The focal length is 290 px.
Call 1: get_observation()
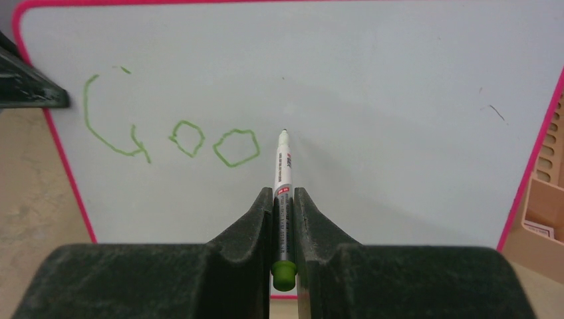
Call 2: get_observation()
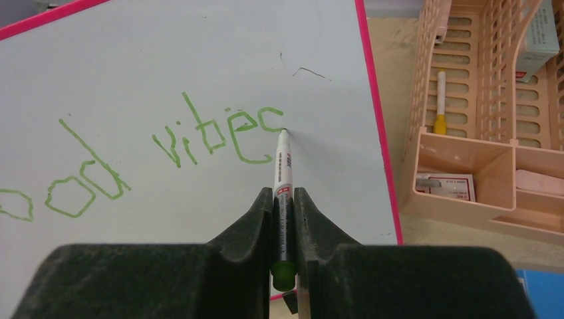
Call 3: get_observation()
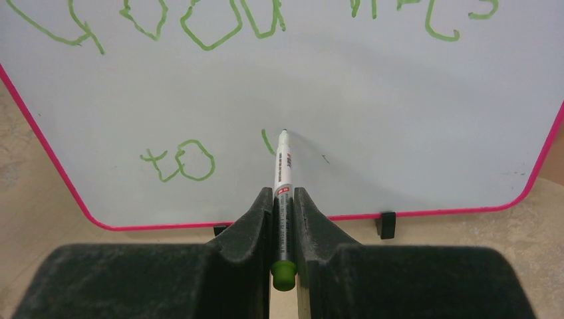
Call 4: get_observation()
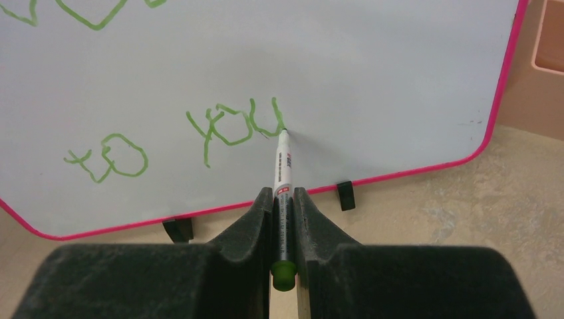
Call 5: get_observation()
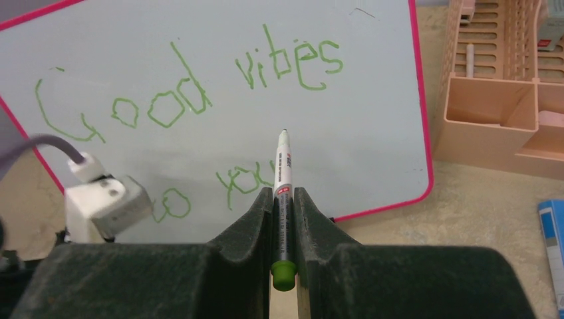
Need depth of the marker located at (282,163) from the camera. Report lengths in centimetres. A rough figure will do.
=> About 17 centimetres
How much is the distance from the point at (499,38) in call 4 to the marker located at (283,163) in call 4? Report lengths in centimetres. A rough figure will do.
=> About 16 centimetres
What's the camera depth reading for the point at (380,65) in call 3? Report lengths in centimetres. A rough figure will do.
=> About 20 centimetres
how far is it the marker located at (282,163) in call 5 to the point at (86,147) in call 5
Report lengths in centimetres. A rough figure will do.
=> About 26 centimetres
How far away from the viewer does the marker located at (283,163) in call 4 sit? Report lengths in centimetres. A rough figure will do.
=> About 17 centimetres
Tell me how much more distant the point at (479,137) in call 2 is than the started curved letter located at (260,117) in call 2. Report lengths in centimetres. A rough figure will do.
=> About 13 centimetres
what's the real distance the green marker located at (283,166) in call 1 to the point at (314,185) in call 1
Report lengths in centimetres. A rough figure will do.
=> About 9 centimetres
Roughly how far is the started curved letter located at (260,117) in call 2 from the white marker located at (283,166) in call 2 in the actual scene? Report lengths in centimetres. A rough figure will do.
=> About 6 centimetres
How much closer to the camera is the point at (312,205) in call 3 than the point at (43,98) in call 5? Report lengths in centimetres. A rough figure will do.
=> 17 centimetres
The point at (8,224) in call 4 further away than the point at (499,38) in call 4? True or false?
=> True
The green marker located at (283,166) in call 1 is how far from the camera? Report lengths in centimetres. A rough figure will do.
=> About 17 centimetres
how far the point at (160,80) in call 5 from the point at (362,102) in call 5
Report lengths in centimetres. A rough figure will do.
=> About 20 centimetres
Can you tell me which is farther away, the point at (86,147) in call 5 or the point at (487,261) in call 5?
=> The point at (86,147) in call 5
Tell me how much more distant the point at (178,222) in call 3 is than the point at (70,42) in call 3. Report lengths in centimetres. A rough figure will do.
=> About 8 centimetres
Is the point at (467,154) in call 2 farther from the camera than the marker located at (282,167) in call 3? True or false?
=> True
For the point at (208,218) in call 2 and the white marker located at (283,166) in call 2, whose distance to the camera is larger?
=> The point at (208,218) in call 2
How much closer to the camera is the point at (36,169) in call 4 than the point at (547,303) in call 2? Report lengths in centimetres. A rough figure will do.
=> 5 centimetres
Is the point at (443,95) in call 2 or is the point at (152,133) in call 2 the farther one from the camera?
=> The point at (443,95) in call 2
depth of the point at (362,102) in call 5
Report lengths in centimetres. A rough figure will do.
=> About 29 centimetres
